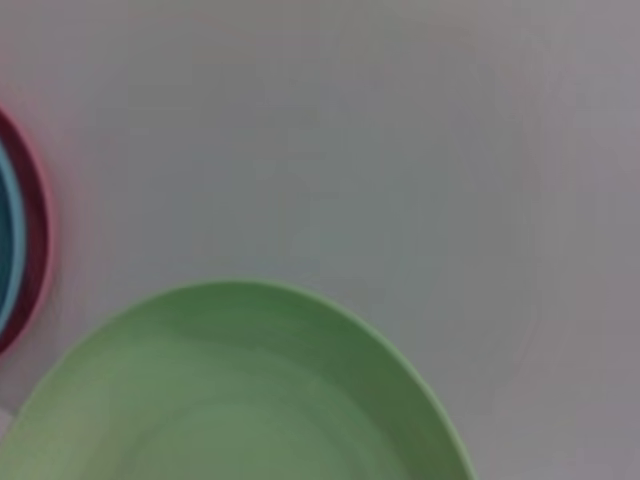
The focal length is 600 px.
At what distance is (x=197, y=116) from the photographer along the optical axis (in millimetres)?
298

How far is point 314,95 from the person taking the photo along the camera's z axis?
0.286 m

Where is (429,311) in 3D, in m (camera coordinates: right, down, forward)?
(0.051, 0.035, 0.303)

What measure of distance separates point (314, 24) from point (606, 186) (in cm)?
15.0

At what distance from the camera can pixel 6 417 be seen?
370 mm

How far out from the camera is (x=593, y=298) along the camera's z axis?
11.36 inches

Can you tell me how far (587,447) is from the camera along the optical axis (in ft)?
1.006

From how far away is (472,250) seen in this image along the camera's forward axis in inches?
11.50

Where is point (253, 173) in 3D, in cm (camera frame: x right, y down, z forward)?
(-3.6, -3.4, 30.1)

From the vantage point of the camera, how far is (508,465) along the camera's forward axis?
316mm

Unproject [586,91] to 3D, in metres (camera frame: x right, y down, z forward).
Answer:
(0.113, -0.065, 0.265)

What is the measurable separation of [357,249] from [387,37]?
0.101 meters

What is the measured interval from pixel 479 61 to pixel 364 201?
8.2cm

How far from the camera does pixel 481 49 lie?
0.268 m

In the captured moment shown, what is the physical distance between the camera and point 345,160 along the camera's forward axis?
29.2 cm

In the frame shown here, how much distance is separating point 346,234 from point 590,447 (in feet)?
0.532

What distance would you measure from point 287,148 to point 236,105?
32mm

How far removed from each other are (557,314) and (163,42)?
229 mm
